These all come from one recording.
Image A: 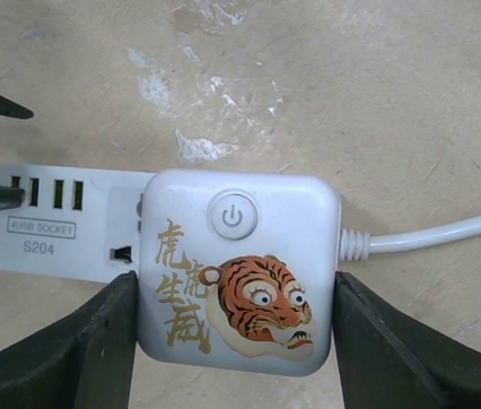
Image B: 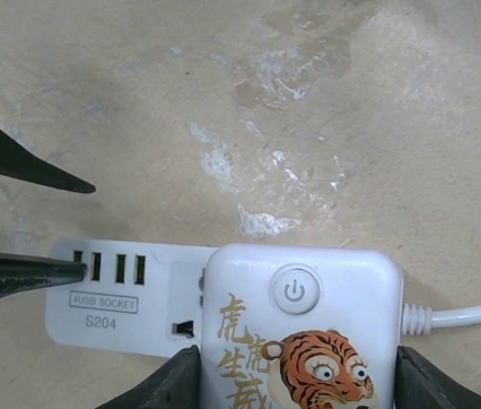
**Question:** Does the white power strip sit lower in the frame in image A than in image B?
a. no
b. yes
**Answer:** a

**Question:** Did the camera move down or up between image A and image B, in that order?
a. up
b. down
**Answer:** a

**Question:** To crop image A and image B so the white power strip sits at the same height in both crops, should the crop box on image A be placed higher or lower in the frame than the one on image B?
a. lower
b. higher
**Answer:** b

